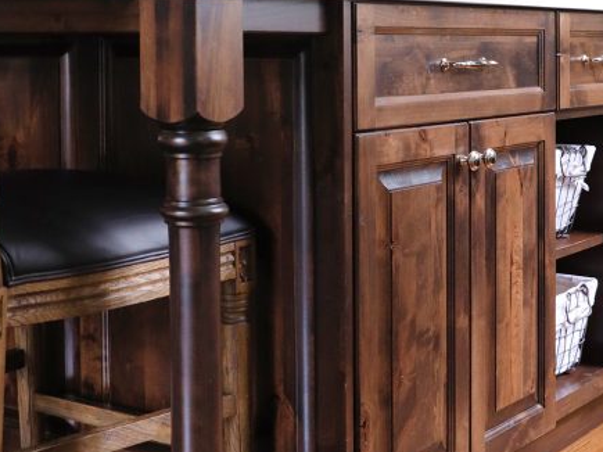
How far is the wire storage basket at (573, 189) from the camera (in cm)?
233.2
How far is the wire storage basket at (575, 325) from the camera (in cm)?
230.7
